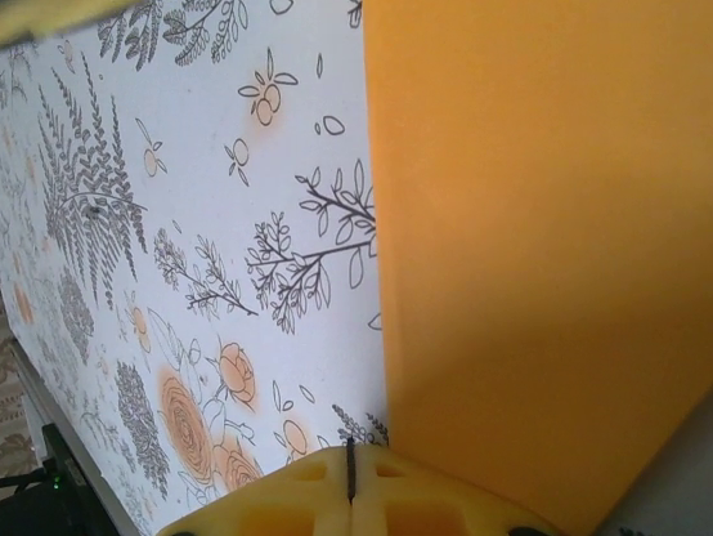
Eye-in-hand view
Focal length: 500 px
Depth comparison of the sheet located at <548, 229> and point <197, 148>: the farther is point <197, 148>.
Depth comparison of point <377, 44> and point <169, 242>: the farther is point <169, 242>.
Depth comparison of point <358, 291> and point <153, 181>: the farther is point <153, 181>.
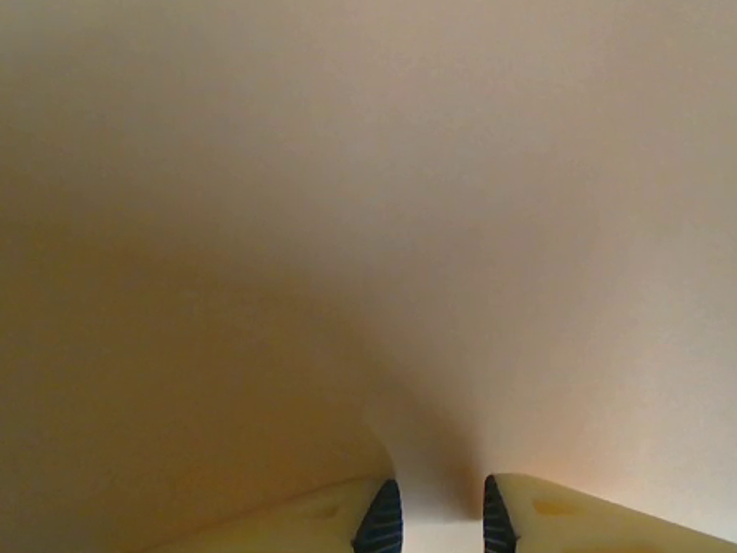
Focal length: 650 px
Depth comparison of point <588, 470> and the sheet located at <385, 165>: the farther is point <588, 470>.
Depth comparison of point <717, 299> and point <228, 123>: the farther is point <717, 299>.
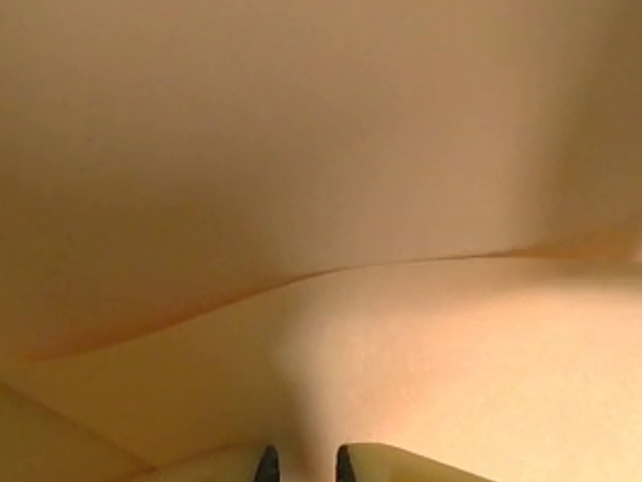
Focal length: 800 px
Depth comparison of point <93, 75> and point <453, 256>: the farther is point <453, 256>.
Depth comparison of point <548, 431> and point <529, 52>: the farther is point <548, 431>.
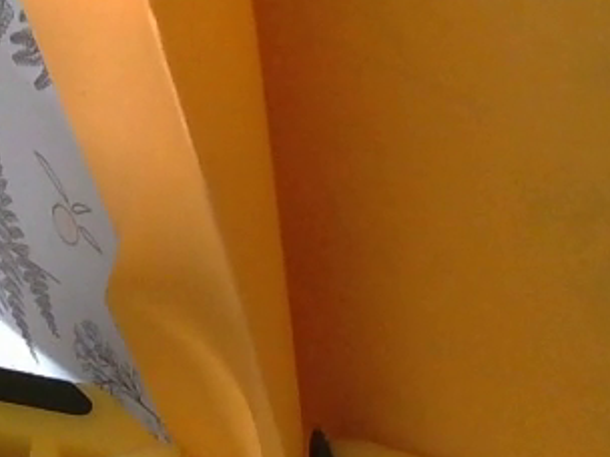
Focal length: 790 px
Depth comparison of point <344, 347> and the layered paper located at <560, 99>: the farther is point <344, 347>.
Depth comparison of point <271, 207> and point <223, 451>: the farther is point <223, 451>.
